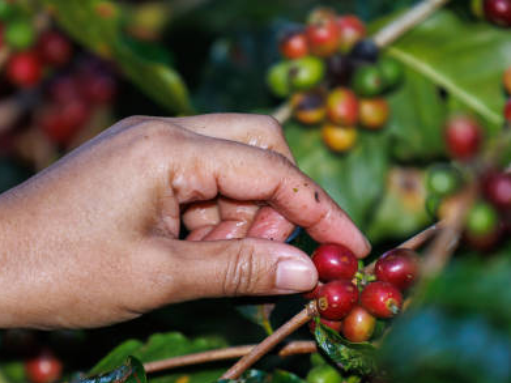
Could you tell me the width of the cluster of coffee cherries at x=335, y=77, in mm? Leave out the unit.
52
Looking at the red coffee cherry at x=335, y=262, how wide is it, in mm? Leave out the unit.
15
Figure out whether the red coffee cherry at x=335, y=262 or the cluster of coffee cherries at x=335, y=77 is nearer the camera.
red coffee cherry
